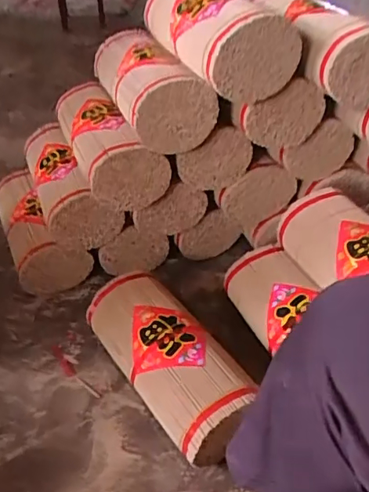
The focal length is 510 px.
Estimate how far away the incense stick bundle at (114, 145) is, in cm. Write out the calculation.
Endpoints: (60, 96), (156, 201)
True span ~ 27.1 cm
Span in the image = sqrt((156 - 60)**2 + (201 - 96)**2) = 142 px
Depth = focal length * true span / span in the image = 510 * 27.1 / 142 = 97.3 cm
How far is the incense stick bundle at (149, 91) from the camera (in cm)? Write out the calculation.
Endpoints: (103, 41), (203, 141)
True span ~ 25.2 cm
Span in the image = sqrt((203 - 103)**2 + (141 - 41)**2) = 141 px
Depth = focal length * true span / span in the image = 510 * 25.2 / 141 = 91.1 cm
